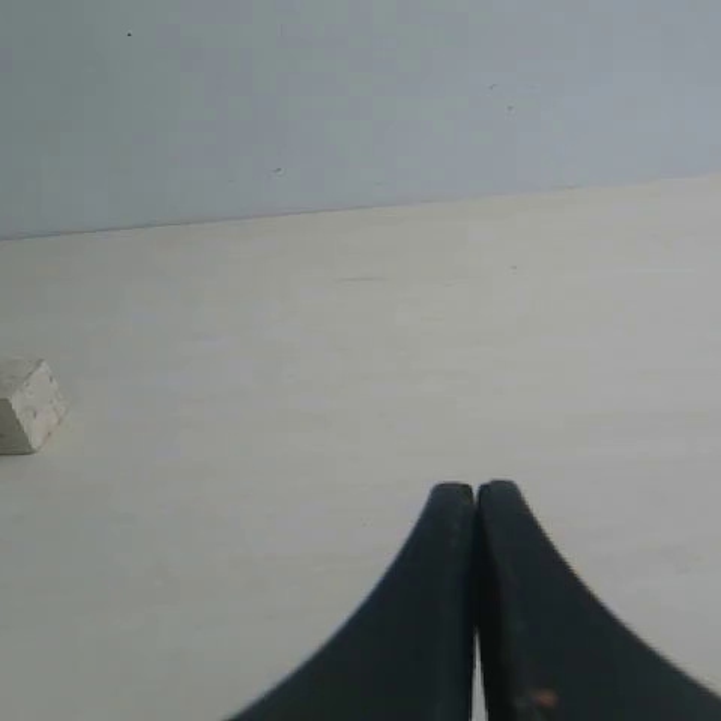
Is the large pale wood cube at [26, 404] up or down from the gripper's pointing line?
Down.
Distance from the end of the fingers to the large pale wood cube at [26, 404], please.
Roughly 386 mm.
